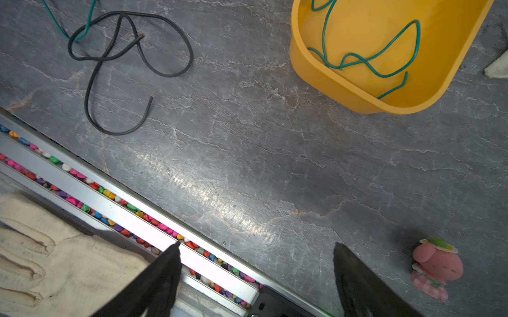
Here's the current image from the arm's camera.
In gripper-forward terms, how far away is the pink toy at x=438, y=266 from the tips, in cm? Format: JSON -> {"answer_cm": 6.3}
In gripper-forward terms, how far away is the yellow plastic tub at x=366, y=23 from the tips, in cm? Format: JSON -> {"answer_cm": 20.8}
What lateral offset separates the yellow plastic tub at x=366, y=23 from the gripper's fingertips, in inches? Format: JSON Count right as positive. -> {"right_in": 5.6}
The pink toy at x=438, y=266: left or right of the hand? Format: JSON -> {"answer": "right"}
